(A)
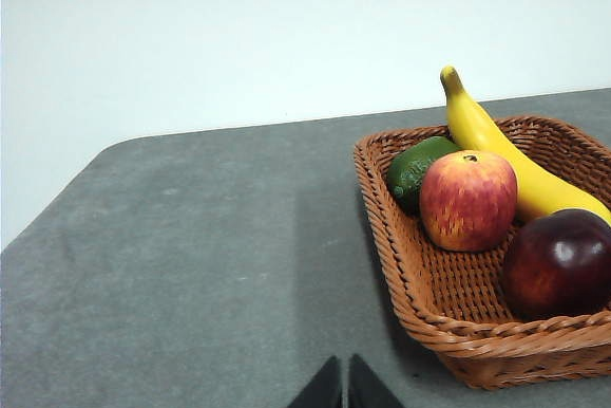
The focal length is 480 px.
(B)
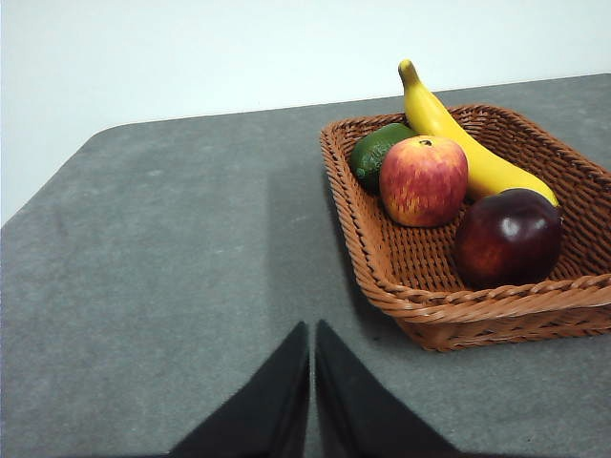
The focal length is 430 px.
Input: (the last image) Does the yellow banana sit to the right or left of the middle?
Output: right
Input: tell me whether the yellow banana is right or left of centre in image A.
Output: right
